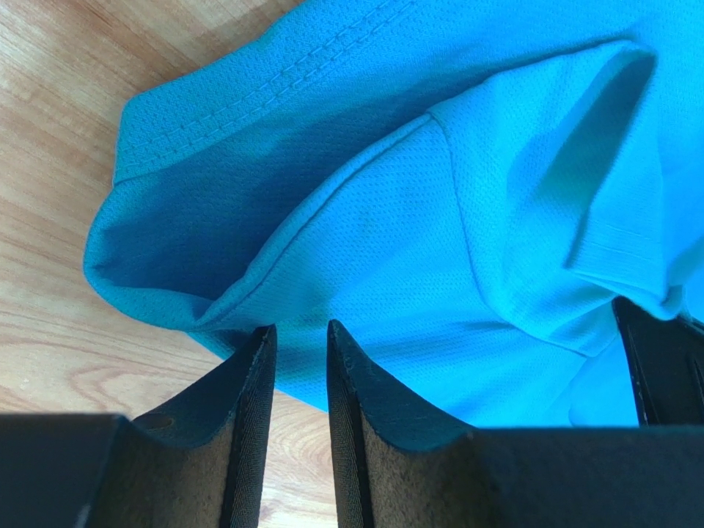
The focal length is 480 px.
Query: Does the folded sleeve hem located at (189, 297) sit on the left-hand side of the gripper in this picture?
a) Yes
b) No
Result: a
